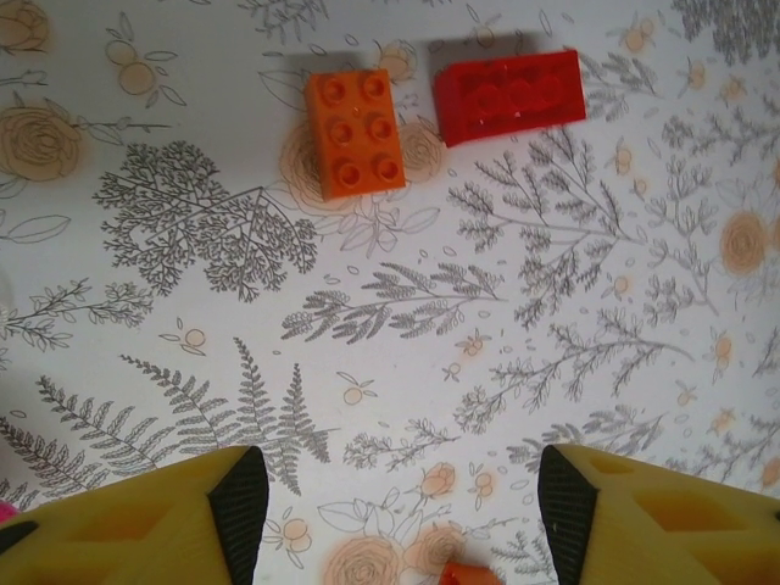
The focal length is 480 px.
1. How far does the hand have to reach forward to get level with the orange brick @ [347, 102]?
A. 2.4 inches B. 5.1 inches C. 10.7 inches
B
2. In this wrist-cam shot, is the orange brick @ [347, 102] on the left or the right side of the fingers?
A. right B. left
B
